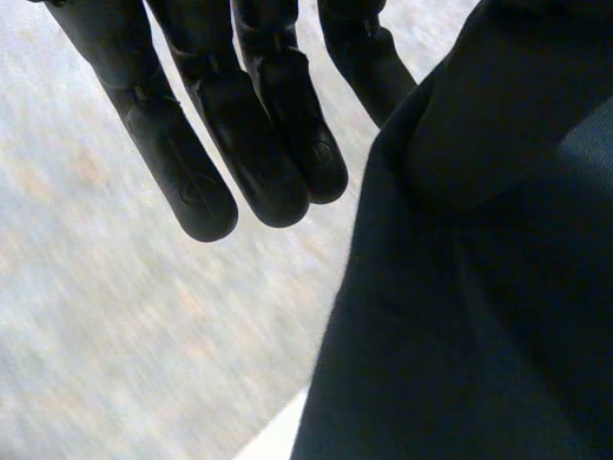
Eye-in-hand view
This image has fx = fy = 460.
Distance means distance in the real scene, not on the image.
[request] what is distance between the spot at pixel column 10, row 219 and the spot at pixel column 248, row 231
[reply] Somewhere around 28 centimetres.
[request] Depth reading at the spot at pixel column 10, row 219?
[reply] 57 centimetres, roughly.
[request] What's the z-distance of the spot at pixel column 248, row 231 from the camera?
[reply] 62 centimetres or so.
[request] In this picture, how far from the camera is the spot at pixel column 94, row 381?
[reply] I'd estimate 59 centimetres.
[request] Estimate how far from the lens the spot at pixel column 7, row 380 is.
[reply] Maybe 57 centimetres.
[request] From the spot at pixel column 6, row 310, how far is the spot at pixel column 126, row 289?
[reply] I get 14 centimetres.
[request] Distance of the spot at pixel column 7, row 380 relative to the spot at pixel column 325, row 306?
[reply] They're about 40 centimetres apart.
